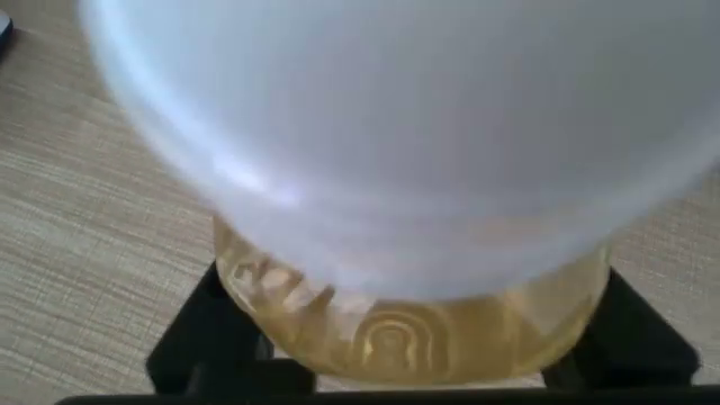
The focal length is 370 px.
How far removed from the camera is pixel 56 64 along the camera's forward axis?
21.4 cm

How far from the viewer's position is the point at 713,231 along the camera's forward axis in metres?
0.184

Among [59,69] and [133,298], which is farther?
[59,69]

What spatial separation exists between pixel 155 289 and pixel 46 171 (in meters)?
0.091

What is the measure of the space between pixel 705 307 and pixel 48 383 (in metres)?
0.304

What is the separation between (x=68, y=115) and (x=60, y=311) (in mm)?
107

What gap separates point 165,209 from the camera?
186mm

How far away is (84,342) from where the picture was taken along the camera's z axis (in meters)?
0.166

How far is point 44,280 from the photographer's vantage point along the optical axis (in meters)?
0.175

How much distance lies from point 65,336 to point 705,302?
301 millimetres

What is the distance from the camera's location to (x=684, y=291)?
0.175 metres

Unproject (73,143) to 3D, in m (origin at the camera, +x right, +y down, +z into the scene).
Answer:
(-0.154, -0.031, 0.197)

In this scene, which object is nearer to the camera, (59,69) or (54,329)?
(54,329)

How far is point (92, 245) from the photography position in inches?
7.09

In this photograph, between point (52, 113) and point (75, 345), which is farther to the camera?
point (52, 113)

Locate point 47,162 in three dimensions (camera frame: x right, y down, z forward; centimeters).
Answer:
(-16.5, -2.0, 19.4)

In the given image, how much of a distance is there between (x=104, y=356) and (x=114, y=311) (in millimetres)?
20

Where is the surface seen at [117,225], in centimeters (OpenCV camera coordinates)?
(-12.1, 1.2, 18.3)

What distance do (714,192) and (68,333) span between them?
32.8cm

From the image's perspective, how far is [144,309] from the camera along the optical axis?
0.561 feet

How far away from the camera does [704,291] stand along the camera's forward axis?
0.574 feet
